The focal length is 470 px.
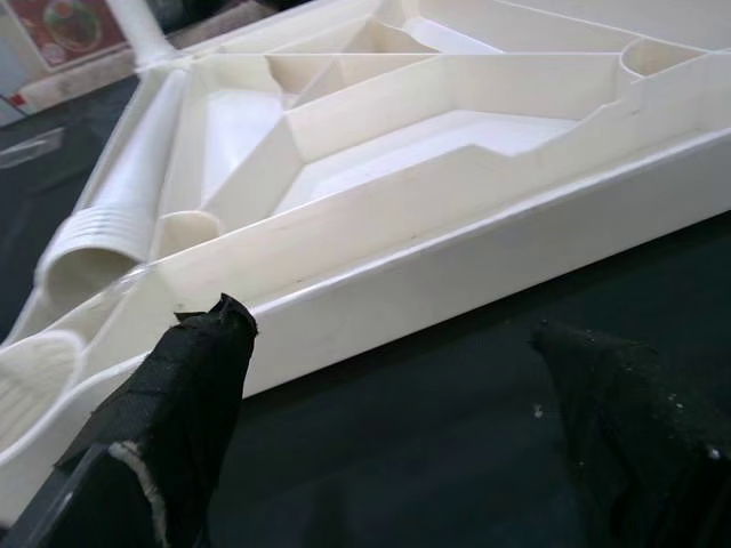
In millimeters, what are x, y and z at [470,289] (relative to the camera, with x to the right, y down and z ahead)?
(31, 5, 143)

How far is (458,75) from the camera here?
239 mm

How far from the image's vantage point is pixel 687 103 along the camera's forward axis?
14.3 cm

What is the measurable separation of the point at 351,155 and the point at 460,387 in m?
0.151

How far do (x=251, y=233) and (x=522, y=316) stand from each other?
0.088 m

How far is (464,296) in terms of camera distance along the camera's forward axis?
0.144 m

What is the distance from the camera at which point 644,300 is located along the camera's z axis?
5.39 inches

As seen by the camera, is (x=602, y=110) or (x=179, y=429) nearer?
(x=179, y=429)

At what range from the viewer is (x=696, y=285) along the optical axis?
0.447 ft

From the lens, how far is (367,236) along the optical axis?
15.1cm

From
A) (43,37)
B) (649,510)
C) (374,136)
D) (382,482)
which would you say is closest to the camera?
(649,510)

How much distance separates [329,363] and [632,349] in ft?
0.300

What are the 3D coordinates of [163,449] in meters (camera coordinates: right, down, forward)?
(-0.027, 0.023, 0.062)

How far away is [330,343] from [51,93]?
3.151 feet

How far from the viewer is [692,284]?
0.137 meters

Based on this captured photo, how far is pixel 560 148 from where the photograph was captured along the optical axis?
0.143 m

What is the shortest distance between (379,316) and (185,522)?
0.081m

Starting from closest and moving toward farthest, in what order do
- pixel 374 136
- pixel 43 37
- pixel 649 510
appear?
pixel 649 510
pixel 374 136
pixel 43 37

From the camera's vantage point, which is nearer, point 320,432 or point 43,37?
point 320,432

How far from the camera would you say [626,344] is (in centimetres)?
7.6

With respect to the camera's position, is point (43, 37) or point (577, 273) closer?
point (577, 273)

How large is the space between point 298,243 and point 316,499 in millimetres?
74

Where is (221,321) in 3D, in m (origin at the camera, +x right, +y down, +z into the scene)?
(-0.028, 0.009, 0.087)
